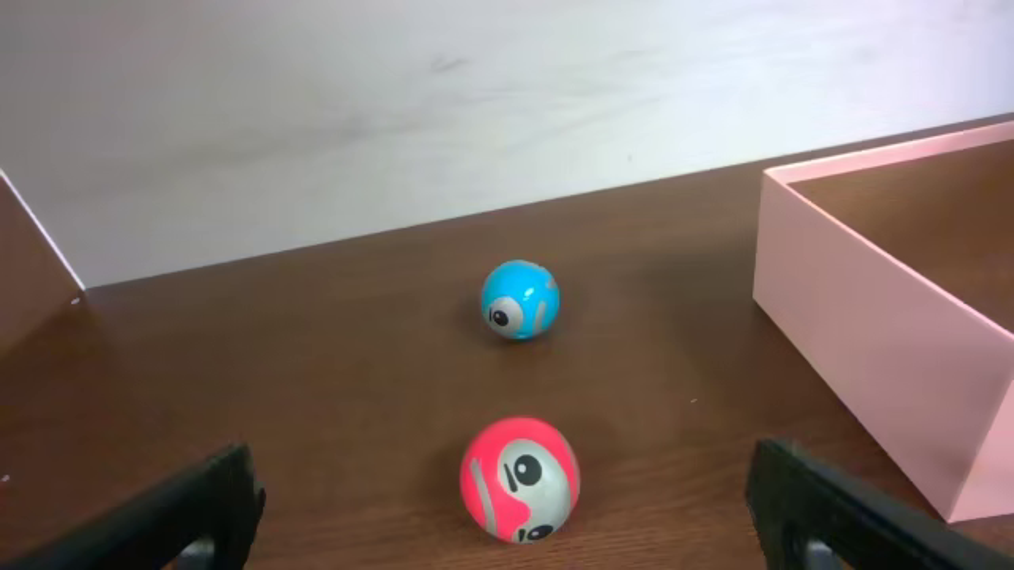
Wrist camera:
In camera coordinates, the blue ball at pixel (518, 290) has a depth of 0.37 m.
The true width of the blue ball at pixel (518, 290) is 0.06 m.
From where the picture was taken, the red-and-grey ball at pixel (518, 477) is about 0.23 m away.
